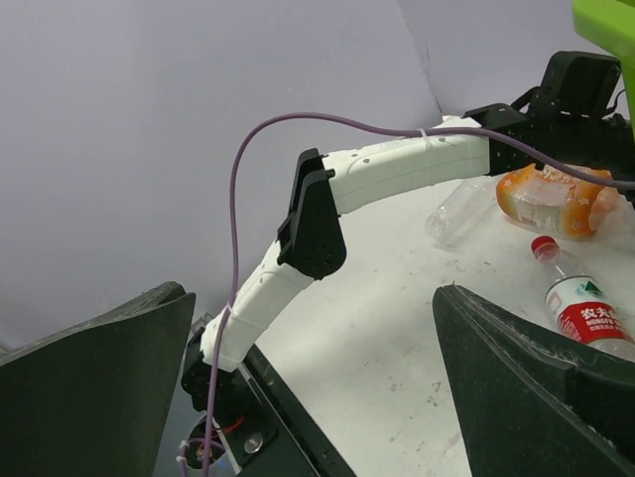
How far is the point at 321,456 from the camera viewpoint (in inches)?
21.93

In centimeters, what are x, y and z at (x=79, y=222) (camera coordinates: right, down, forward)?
(-41.7, -2.9, 75.5)

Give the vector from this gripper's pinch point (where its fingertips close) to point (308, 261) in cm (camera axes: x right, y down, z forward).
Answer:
(-0.9, 0.9, 34.7)

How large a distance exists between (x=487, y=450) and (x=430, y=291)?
1.926 feet

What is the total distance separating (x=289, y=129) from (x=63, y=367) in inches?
33.89

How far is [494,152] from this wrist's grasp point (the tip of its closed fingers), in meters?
0.38

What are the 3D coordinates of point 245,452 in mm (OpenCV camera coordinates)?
(-102, 303, 609)

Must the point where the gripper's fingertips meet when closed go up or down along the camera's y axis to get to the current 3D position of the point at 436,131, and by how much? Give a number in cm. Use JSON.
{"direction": "up", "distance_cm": 13.5}

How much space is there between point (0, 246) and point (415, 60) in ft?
3.01

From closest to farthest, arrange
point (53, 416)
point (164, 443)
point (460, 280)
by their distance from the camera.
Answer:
point (53, 416) → point (460, 280) → point (164, 443)

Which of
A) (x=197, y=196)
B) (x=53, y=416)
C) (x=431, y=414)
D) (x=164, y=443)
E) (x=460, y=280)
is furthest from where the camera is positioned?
(x=197, y=196)

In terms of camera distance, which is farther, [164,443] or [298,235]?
[164,443]

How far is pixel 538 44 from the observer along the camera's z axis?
29.68 inches

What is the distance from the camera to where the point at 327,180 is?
1.468 feet

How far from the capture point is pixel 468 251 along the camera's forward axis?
692 millimetres

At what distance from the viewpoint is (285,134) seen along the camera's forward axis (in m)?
0.90

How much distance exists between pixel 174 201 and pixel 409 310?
0.48m

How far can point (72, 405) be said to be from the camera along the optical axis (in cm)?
7.9

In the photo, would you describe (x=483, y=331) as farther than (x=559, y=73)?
No

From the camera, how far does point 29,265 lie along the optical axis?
0.73 meters

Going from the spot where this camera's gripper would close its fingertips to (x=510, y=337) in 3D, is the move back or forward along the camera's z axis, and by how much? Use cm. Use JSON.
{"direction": "back", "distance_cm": 5.6}

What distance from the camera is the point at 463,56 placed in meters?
0.90

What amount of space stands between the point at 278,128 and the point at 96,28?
35.8cm

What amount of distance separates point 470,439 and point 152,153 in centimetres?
77.6

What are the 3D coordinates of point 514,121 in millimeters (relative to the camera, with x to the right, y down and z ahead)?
(208, -123, 451)

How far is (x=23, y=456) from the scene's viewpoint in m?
0.07
